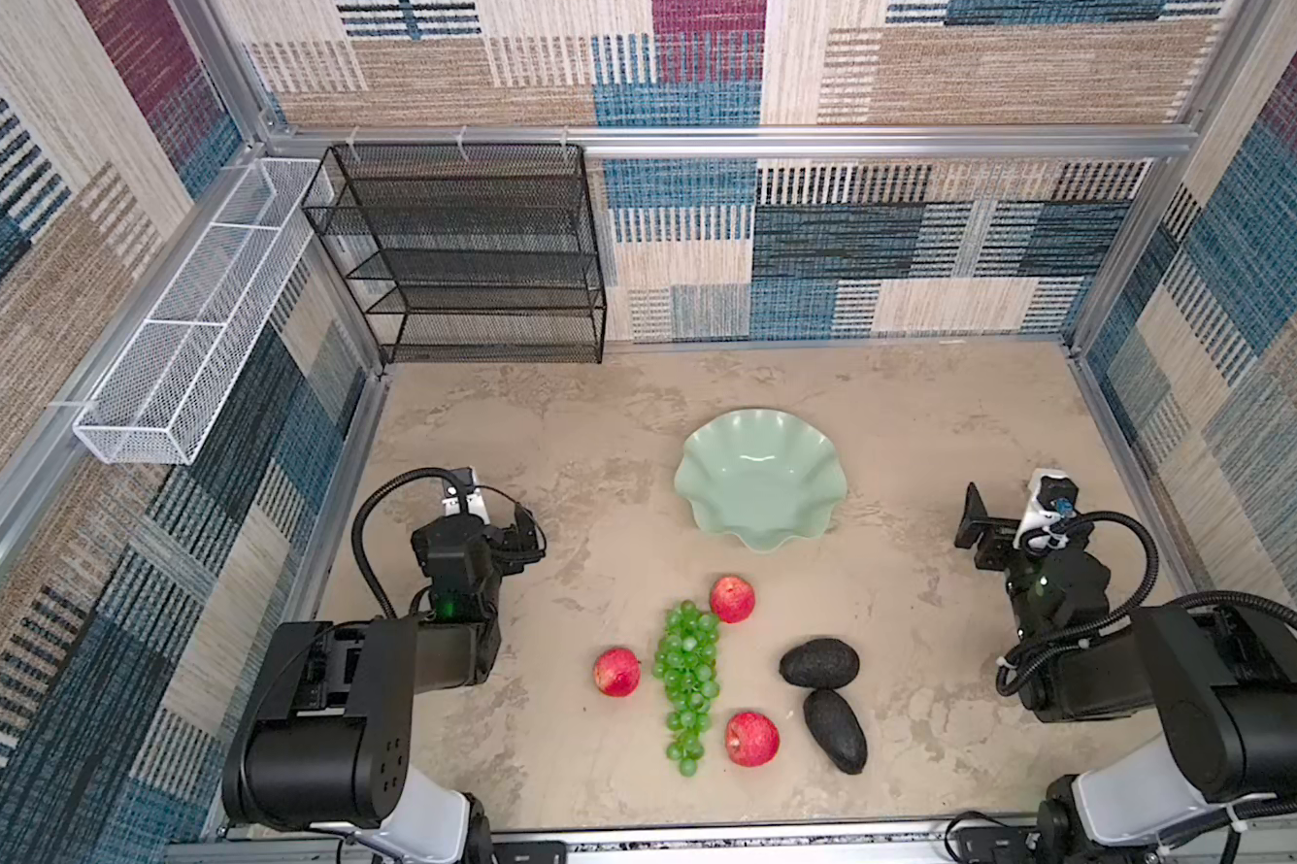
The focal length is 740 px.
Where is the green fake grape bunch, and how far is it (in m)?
(687, 659), 0.851 m
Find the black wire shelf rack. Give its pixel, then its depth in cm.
(451, 253), 112.9 cm
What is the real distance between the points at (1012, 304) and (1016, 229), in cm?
15.1
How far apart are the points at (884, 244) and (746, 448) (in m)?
0.389
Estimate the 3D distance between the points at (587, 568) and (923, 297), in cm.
69.8
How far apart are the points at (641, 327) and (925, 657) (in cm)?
67.6
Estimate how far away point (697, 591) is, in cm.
95.1
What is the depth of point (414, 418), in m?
1.148
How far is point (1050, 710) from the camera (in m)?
0.698
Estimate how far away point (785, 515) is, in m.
1.013
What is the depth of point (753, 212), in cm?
108.4
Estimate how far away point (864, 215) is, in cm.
109.5
